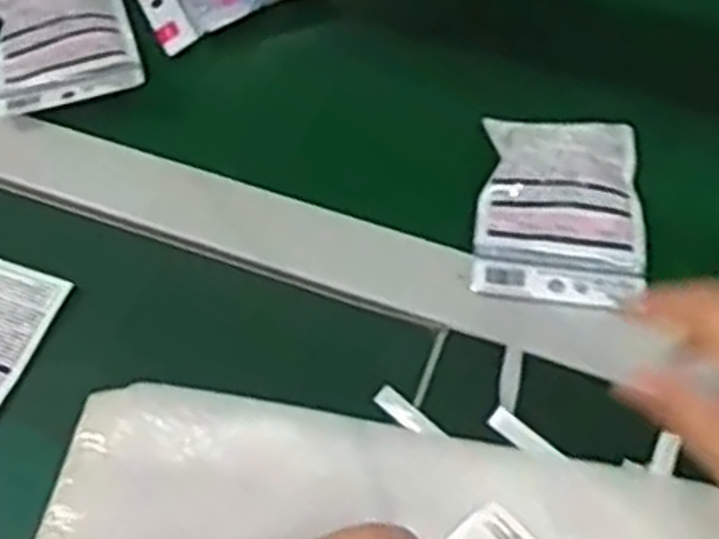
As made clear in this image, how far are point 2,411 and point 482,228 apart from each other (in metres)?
0.294

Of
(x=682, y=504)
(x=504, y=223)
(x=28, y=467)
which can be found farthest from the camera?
(x=504, y=223)

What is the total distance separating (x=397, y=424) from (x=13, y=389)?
21.2 centimetres

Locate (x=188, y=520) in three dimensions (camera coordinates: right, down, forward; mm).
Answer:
(-88, 130, 520)

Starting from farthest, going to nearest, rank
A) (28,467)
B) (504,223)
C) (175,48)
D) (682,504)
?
1. (175,48)
2. (504,223)
3. (28,467)
4. (682,504)

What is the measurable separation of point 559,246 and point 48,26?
1.211 ft

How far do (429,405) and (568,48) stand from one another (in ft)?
1.215

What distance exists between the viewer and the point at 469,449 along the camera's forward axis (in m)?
0.522

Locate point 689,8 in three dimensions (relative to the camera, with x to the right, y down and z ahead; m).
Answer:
(0.252, -0.200, 0.791)

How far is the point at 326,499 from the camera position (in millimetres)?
523

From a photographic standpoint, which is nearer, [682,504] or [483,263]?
[682,504]

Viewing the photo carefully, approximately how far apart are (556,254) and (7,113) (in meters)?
0.356

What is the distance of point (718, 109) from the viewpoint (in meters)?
0.807

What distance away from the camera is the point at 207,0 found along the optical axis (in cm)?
69.4

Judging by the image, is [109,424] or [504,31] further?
[504,31]

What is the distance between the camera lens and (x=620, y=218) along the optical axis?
0.607 meters

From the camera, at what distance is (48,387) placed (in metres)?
0.556

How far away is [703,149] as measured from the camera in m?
0.811

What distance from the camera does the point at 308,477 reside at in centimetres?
52.7

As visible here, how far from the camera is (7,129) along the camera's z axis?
2.095ft

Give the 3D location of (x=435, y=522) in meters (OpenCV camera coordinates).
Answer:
(0.038, 0.126, 0.511)

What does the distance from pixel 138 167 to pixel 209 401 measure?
18.8cm
